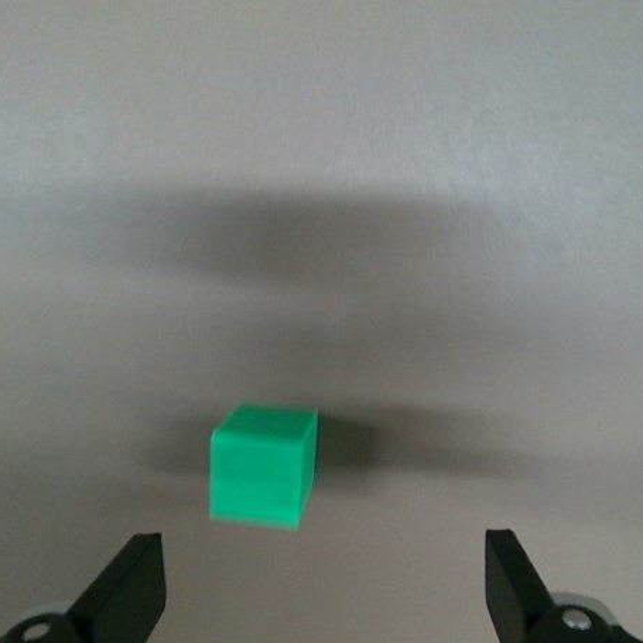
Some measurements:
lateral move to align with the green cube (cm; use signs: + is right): -2.4
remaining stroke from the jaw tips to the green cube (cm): 4.1
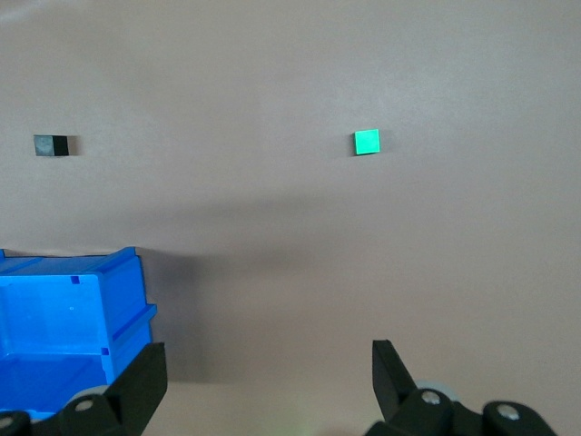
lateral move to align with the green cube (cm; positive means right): 13.3
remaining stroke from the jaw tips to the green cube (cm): 40.5
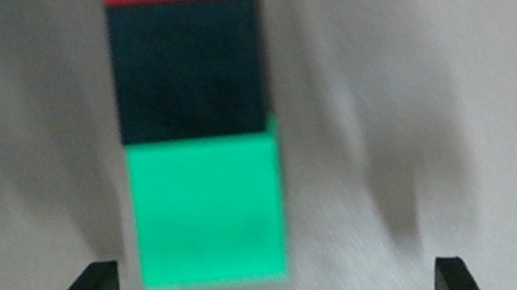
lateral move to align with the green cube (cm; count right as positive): -1.4
